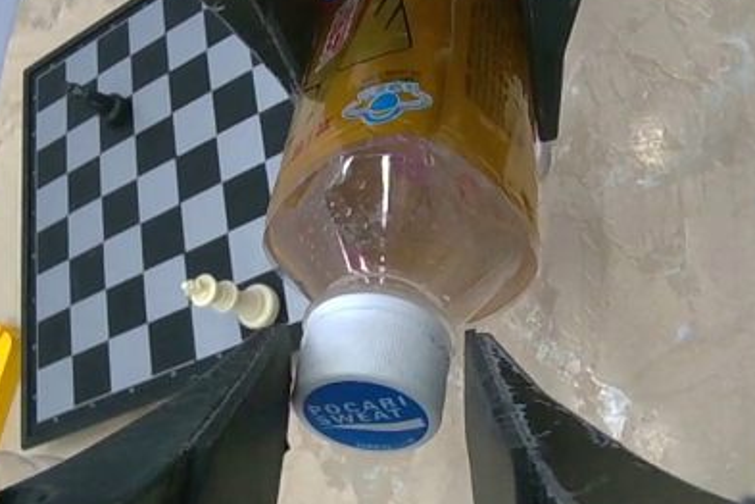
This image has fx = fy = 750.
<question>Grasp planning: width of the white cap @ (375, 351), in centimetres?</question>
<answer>2.8 centimetres</answer>
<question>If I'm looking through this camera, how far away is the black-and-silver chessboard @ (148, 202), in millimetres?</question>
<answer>Approximately 505 millimetres.</answer>
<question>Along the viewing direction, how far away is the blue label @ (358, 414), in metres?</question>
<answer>Maybe 0.143 metres.</answer>
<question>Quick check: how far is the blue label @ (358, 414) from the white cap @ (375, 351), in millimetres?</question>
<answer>Close to 15 millimetres.</answer>
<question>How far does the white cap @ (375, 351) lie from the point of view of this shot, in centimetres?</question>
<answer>About 13.8 centimetres.</answer>
